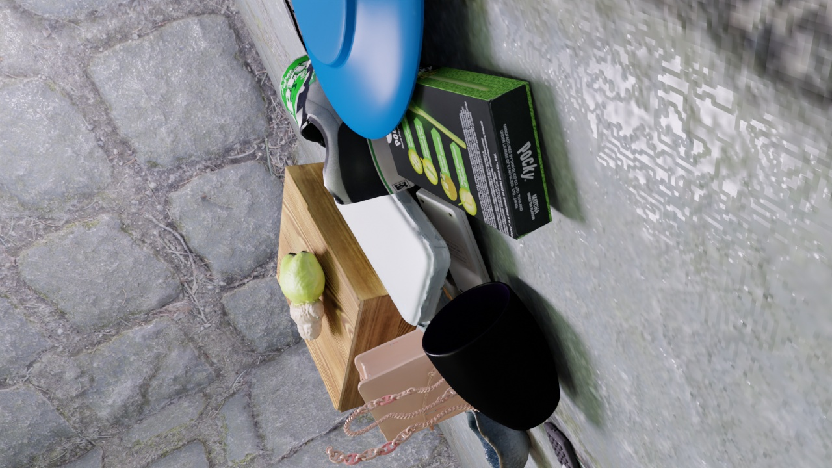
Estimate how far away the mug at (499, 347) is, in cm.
48.6
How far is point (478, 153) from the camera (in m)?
0.355
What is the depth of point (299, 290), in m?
0.739
